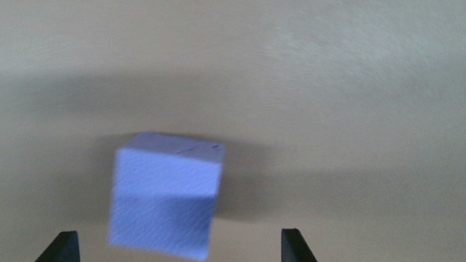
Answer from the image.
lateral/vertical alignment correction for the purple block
1.0 cm left and 0.6 cm up in the gripper's own frame.
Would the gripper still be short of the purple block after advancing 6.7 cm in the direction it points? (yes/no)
no
